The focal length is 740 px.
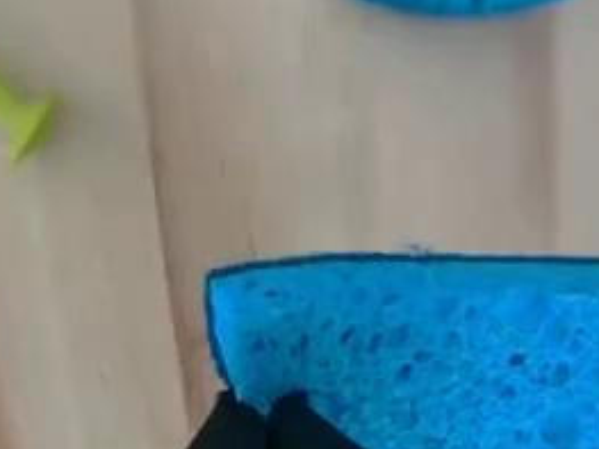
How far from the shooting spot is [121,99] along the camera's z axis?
251 mm

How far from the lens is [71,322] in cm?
26.1

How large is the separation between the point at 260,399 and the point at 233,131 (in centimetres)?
16.9

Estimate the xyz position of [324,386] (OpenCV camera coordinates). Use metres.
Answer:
(0.003, 0.023, 0.105)

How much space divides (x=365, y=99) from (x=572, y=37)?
2.80 inches

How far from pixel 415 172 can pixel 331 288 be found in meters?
0.171

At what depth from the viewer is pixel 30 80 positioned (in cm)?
24.6

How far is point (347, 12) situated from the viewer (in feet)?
0.841

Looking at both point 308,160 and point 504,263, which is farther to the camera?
point 308,160

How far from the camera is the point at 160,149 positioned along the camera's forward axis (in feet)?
0.838

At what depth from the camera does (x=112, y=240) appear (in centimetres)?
25.8

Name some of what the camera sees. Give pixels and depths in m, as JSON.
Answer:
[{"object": "light blue sponge", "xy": [442, 388], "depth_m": 0.109}]

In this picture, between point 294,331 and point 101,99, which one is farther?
point 101,99

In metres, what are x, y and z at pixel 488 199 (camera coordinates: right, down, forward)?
(0.065, -0.008, 0.273)

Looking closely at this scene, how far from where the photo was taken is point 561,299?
111mm

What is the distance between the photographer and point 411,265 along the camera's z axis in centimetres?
10.9

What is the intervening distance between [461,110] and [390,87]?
2.6 cm

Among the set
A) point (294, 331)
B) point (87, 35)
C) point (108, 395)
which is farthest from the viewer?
point (108, 395)
